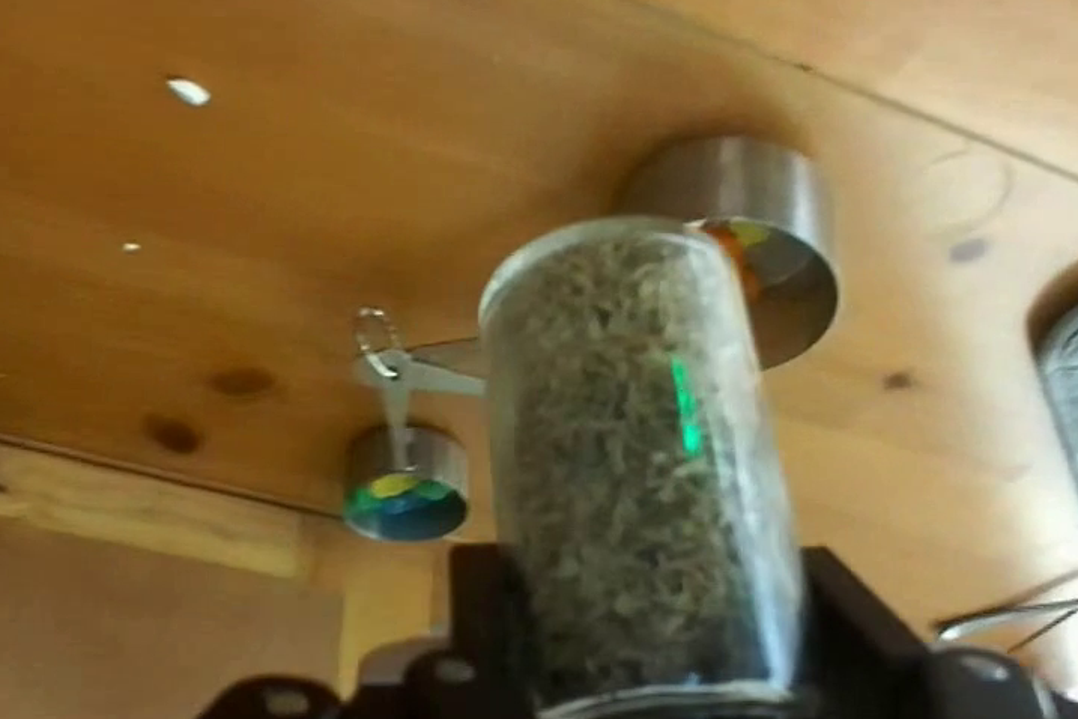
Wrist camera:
Do you know how wide the container at (645, 534) is in millimetres? Number only. 40
